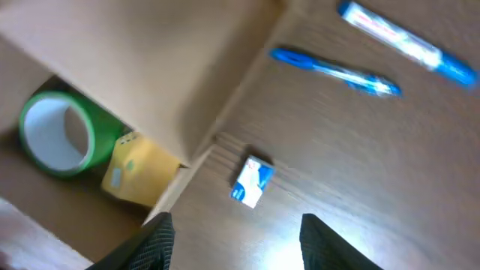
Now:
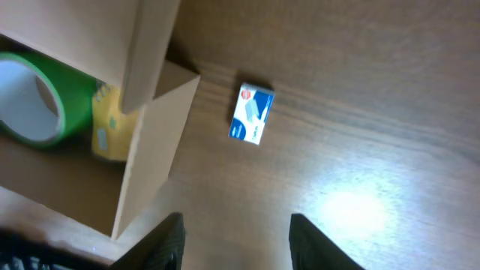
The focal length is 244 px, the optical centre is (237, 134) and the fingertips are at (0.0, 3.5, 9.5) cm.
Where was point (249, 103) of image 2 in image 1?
[253, 173]
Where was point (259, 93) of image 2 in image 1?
[263, 166]
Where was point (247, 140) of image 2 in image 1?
[244, 202]
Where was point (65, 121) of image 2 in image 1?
[91, 157]
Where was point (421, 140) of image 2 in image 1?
[382, 226]
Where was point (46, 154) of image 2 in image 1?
[58, 182]
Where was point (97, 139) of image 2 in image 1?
[110, 177]
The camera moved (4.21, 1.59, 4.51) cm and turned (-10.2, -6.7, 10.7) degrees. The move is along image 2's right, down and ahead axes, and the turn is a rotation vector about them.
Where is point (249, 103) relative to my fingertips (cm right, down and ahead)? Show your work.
In image 1: (253, 173)
Lens distortion: small
Without the rotation = (253, 173) rotated by (10.2, 6.7, -10.7) degrees = (285, 123)
Disparity in x = 285 - 249 = 36 px
Pixels from centre = 285 - 237 = 48 px
Depth = (focal length * move right - pixels from centre * move ahead) / disparity = (244 * 4.21 - 48 * 4.51) / 36 = (1027.24 - 216.48) / 36 = 810.76 / 36 = 22.5 cm
Right of the camera = (x - centre x) * depth / focal length = (249 - 237) * 22.5 / 244 = 1.1 cm
Down from the camera = (y - centre y) * depth / focal length = (103 - 134) * 22.5 / 244 = -2.9 cm
From the fingertips = (right, down, depth) - fingertips = (1.1, -2.9, 22.5) - (0.0, 3.5, 9.5) = (1.1, -6.4, 13.0) cm
Between the fingers? no
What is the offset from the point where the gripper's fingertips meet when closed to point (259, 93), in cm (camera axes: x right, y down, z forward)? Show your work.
In image 1: (263, 166)
Lens distortion: small
Without the rotation = (263, 166) rotated by (10.2, 6.7, -10.7) degrees = (294, 115)
Disparity in x = 294 - 259 = 35 px
Pixels from centre = 294 - 237 = 57 px
Depth = (focal length * move right - pixels from centre * move ahead) / disparity = (244 * 4.21 - 57 * 4.51) / 35 = (1027.24 - 257.07) / 35 = 770.17 / 35 = 22.0 cm
Right of the camera = (x - centre x) * depth / focal length = (259 - 237) * 22.0 / 244 = 2.0 cm
Down from the camera = (y - centre y) * depth / focal length = (93 - 134) * 22.0 / 244 = -3.7 cm
From the fingertips = (right, down, depth) - fingertips = (2.0, -3.7, 22.0) - (0.0, 3.5, 9.5) = (2.0, -7.2, 12.5) cm
Between the fingers? no
